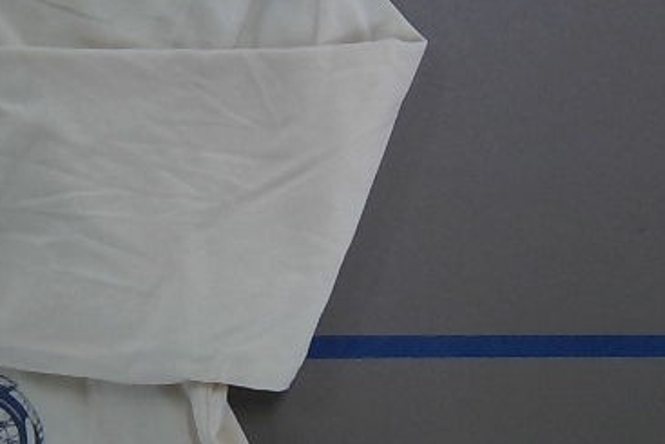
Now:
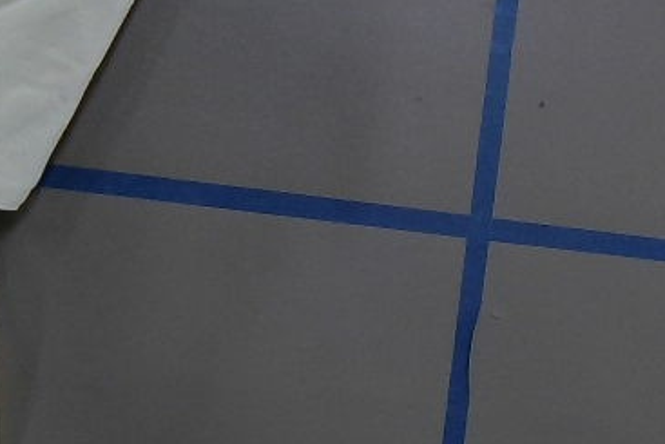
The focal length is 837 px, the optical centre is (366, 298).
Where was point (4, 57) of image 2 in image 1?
[266, 246]
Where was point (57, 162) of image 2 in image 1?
[316, 335]
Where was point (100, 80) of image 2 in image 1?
[347, 252]
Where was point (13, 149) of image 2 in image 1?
[285, 333]
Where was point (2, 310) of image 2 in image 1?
out of view
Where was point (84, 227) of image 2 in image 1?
[346, 393]
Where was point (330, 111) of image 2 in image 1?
[561, 253]
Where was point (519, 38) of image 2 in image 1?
out of view
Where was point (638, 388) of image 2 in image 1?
out of view
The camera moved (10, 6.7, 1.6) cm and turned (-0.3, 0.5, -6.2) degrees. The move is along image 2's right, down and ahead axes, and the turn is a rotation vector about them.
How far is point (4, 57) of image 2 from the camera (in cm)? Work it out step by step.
Same point in image 1: (266, 246)
Lens distortion: small
Without the rotation = (266, 246) rotated by (0.3, -0.5, 6.2) degrees = (265, 231)
Disparity in x = 265 - 4 = 261 px
Pixels from centre = 265 - 366 = -101 px
Depth = (focal length * move right - pixels from centre * move ahead) / disparity = (837 * 10 - (-101) * 1.6) / 261 = (8370 - (-161.6)) / 261 = 8531.6 / 261 = 32.7 cm
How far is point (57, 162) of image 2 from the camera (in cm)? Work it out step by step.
Same point in image 1: (316, 335)
Lens distortion: small
Without the rotation = (316, 335) rotated by (0.3, -0.5, 6.2) degrees = (305, 325)
Disparity in x = 305 - 57 = 248 px
Pixels from centre = 305 - 366 = -61 px
Depth = (focal length * move right - pixels from centre * move ahead) / disparity = (837 * 10 - (-61) * 1.6) / 248 = (8370 - (-97.6)) / 248 = 8467.6 / 248 = 34.1 cm
